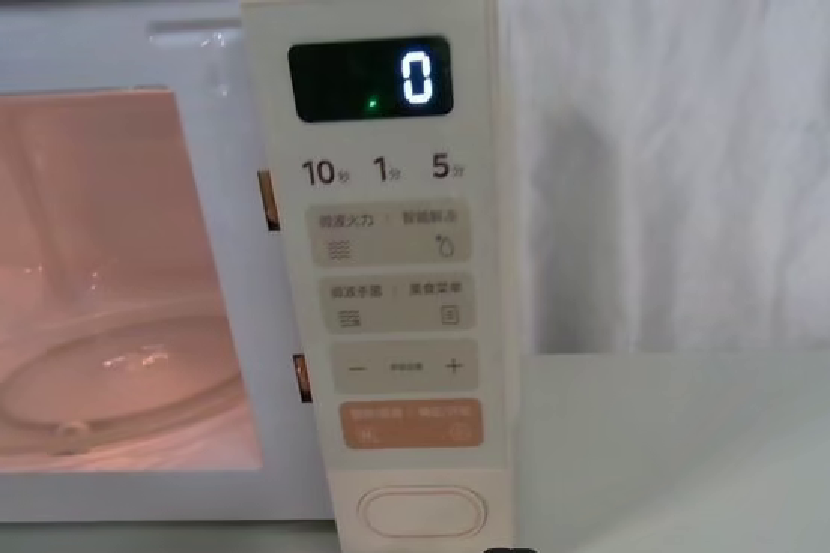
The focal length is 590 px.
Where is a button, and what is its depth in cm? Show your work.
Location: (421, 511)
Edges: (358, 512), (486, 512)
Span in the image = 486 − 358 = 128 px
Physical span ≈ 5.8 cm
Distance = focal length × physical span ÷ span in the image = 590 × 5.8 ÷ 128 = 26.7 cm
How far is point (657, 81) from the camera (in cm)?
48.9
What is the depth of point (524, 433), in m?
0.396
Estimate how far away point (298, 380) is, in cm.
24.4
